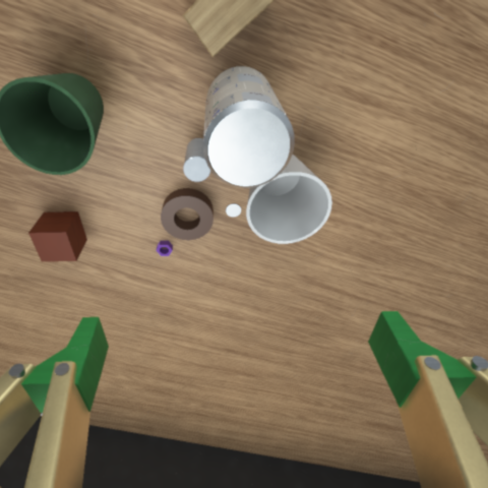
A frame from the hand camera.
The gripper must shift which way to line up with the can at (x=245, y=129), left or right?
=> Right
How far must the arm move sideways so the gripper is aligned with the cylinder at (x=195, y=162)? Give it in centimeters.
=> Left 2.2 cm
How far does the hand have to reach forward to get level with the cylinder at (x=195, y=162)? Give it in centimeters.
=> Roughly 22.0 cm
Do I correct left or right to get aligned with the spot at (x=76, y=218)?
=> Left
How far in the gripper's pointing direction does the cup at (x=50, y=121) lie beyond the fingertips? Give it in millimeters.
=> Roughly 257 mm
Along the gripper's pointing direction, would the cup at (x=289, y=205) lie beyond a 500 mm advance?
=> No
